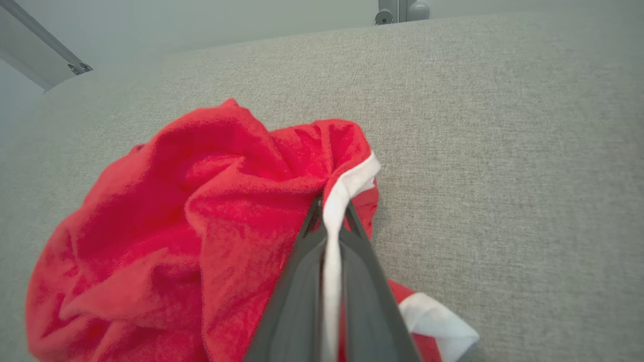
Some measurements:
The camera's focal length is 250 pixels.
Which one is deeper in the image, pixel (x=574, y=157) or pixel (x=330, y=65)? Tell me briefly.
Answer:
Looks like pixel (x=330, y=65).
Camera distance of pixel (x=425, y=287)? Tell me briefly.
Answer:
12.0 cm from the camera.
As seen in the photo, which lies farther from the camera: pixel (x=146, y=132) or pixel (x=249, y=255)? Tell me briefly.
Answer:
Looks like pixel (x=146, y=132).
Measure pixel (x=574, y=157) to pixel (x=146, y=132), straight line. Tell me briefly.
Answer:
It's about 33.2 cm.
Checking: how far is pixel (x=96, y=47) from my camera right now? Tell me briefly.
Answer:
Depth: 72.8 cm.
